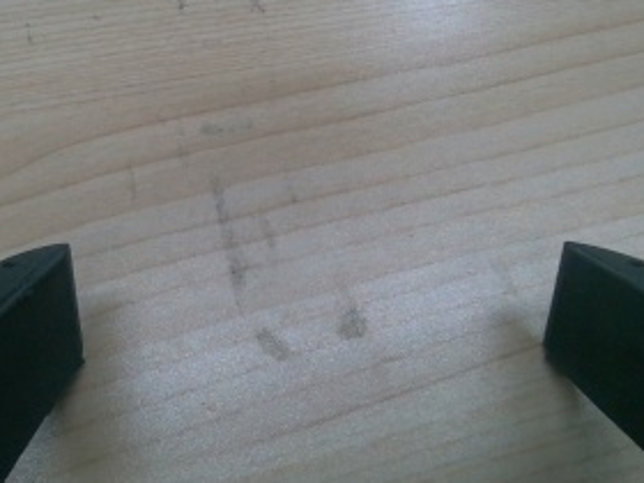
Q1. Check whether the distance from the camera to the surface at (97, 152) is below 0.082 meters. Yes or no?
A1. no

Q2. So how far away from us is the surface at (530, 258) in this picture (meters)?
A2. about 0.117 meters

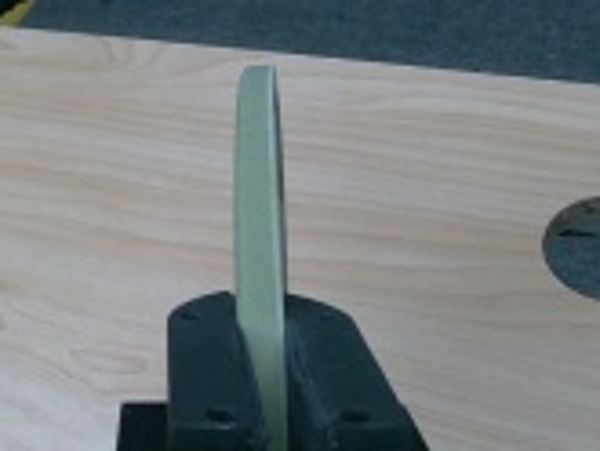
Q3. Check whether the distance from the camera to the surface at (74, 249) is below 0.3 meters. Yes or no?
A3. no

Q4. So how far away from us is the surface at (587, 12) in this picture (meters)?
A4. about 1.246 meters

